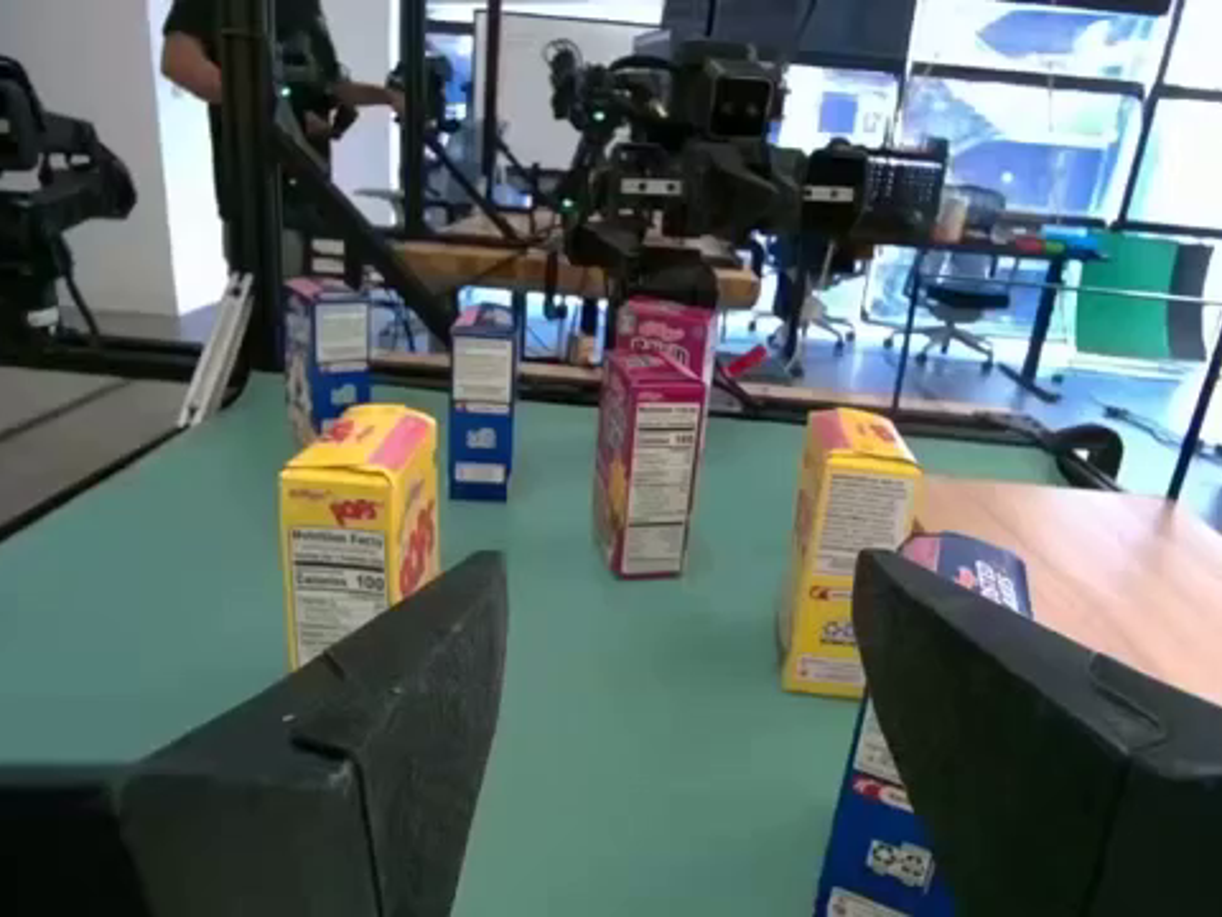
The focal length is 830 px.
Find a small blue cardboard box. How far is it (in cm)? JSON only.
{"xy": [879, 880], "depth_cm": 25.1}
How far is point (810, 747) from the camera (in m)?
0.35
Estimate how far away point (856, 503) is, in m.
0.36
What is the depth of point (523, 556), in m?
0.49
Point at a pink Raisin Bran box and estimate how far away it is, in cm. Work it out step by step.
Position in the image: (647, 436)
Opposite edges: (632, 578), (658, 352)
Apparent size = √((658 - 632)² + (578 - 352)²) = 227 px
True size ≈ 13.1 cm
Distance = focal length × true size / apparent size = 830 × 13.1 / 227 = 47.9 cm
